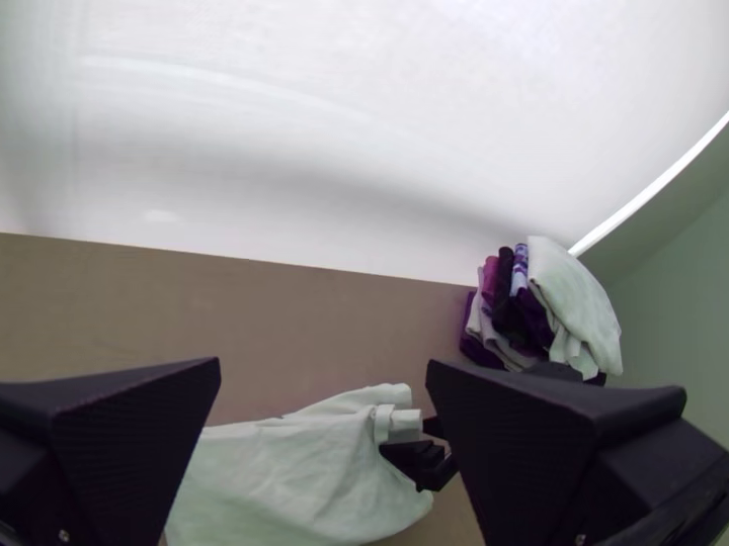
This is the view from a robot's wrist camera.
How much farther from the camera is the spot at pixel (291, 214) than the spot at pixel (94, 366) in inches?
Answer:
9.5
How much farther from the camera is the spot at pixel (405, 336) than the spot at pixel (508, 65) in inches?
Answer:
7.0
How much farther from the camera is the spot at pixel (562, 79) than the spot at pixel (274, 69) in inches?
Answer:
3.6
If I'm looking through this camera, how far away is the spot at pixel (397, 47) in inches?
Answer:
13.1
how far the spot at pixel (291, 214) from the spot at pixel (397, 47)
(Unit: inches)
Answer:
11.6
How far is the spot at pixel (94, 366) to the spot at pixel (508, 65) in inches?
Answer:
24.5
